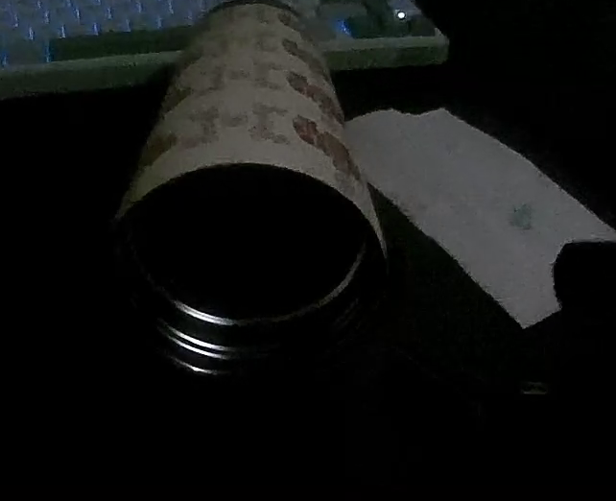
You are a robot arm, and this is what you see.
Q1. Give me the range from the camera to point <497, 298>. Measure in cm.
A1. 29

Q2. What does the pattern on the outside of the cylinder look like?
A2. It has repeated brown and greyish shapes on a pale beige background.

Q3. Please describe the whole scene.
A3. A pale, patterned cylinder lies in a very dark setting with its open end facing the camera and shiny rings near its rim. To its right is an irregular piece of pale, paper-like material with a small greenish mark. Part of a keyboard with light-coloured keys can be seen behind it at the top.

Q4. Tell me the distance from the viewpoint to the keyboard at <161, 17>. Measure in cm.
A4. 39

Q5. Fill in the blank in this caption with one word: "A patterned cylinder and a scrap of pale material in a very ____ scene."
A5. dark

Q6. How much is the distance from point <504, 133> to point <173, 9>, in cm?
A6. 20

